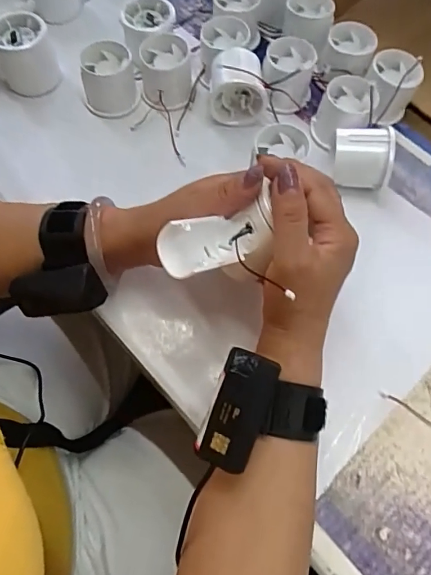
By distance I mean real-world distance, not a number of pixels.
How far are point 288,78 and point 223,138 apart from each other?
0.278ft

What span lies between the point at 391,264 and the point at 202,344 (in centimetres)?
18.4

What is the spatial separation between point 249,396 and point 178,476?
0.239m

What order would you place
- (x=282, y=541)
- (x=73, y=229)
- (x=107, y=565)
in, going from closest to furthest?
(x=282, y=541) < (x=73, y=229) < (x=107, y=565)

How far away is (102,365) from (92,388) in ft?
0.097

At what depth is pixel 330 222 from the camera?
29.3 centimetres

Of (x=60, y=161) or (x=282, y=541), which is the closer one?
(x=282, y=541)

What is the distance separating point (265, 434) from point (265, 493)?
36 millimetres

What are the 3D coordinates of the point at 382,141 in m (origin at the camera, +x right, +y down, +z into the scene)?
(0.150, -0.132, 0.403)

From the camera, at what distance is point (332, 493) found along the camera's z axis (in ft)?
1.074

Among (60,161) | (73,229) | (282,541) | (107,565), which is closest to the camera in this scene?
(282,541)

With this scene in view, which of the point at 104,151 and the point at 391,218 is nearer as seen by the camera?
the point at 391,218

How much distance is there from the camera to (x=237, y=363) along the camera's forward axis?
0.261 meters

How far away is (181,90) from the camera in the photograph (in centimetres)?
48.0

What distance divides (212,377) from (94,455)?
21.0 centimetres

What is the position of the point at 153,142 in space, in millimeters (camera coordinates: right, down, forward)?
(-64, -150, 461)

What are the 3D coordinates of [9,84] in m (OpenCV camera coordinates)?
(-0.222, -0.219, 0.482)

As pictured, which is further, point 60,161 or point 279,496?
point 60,161

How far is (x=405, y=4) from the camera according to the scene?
56.2 cm

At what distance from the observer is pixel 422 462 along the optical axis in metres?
0.339

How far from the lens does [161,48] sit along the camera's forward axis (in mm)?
456

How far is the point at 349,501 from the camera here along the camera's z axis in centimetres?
32.6

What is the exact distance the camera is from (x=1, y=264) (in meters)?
0.351
